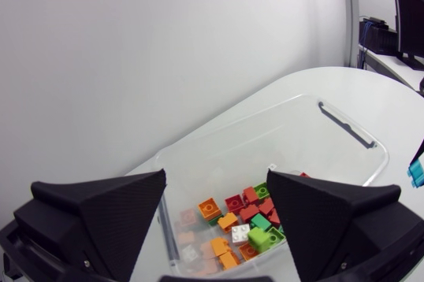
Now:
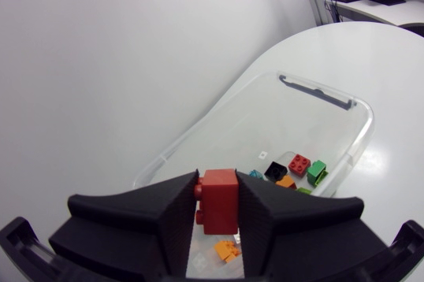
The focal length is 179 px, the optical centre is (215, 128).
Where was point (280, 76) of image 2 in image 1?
[320, 103]
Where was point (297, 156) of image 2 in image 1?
[305, 177]
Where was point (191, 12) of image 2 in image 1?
[241, 13]
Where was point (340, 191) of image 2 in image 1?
hidden
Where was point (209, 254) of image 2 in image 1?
[202, 247]
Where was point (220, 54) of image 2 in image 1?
[253, 62]
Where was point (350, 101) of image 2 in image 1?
[373, 142]
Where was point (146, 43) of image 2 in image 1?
[193, 27]
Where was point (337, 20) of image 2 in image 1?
[362, 66]
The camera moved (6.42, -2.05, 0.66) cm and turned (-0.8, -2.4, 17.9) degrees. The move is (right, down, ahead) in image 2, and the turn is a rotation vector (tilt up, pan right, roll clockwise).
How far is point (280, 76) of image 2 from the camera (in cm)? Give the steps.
In image 1: (320, 103)
Lens distortion: too large to triangulate
Estimated depth: about 24.1 cm
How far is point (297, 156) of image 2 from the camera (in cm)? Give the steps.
In image 1: (305, 177)
Lens distortion: too large to triangulate
Estimated depth: about 30.6 cm
